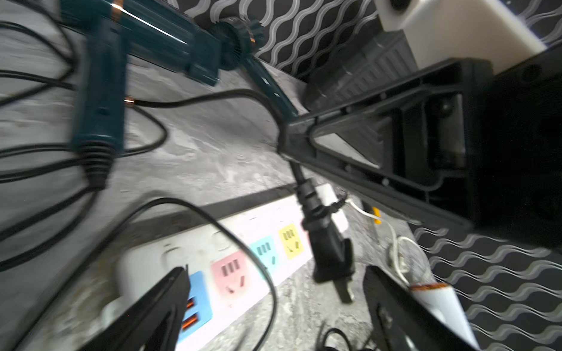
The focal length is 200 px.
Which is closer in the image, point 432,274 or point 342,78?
point 342,78

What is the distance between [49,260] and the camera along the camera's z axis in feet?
0.434

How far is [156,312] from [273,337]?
0.614 feet

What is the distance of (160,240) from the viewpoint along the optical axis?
15.4 centimetres

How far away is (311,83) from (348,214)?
294mm

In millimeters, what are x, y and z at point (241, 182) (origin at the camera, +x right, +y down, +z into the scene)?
(-53, 7, 265)

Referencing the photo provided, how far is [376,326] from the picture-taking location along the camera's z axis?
0.092 meters

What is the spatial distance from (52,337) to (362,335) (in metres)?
0.338

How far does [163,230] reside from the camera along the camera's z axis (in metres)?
0.184

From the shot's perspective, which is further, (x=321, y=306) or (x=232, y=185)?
(x=321, y=306)

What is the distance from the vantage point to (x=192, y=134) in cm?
24.4

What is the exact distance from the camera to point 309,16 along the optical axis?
445 mm

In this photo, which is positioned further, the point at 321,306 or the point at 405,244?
the point at 405,244

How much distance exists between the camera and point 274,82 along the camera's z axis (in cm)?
35.9

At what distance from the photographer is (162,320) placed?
2.88 inches

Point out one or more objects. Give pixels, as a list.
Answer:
- plug (330, 253)

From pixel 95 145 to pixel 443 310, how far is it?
0.586m

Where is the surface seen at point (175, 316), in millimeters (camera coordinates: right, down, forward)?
(-43, 53, 82)
